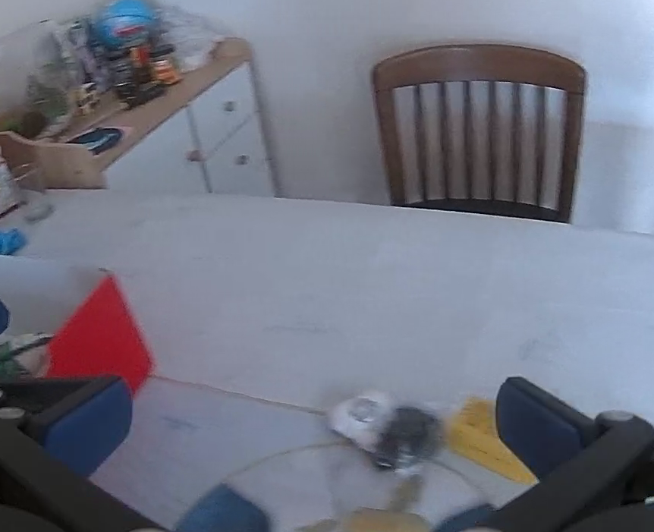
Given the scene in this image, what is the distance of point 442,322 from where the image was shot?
1.673 ft

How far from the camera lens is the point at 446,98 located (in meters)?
1.18

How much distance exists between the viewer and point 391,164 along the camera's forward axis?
1.26 meters

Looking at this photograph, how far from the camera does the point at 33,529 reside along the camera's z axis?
2.16 inches

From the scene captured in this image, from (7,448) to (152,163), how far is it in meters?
1.00

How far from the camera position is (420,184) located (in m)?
1.30

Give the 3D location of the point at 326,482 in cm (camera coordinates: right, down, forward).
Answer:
(0.0, 15.7, 39.1)

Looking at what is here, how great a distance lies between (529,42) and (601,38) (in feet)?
0.53

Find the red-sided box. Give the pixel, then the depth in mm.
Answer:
(102, 332), 435 mm

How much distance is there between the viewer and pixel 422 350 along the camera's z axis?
0.48 m

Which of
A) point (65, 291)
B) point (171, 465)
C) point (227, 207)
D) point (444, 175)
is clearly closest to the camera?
point (171, 465)

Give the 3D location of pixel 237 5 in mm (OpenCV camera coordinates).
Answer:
(-216, -629, 1255)

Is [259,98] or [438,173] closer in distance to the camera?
[438,173]

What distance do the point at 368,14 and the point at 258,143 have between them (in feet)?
1.41

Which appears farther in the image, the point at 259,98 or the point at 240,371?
the point at 259,98

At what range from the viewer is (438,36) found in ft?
3.81

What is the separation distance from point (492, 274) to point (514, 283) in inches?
1.02

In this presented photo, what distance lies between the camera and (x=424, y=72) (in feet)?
3.73

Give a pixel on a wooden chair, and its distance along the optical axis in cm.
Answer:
(479,135), 121.3 cm
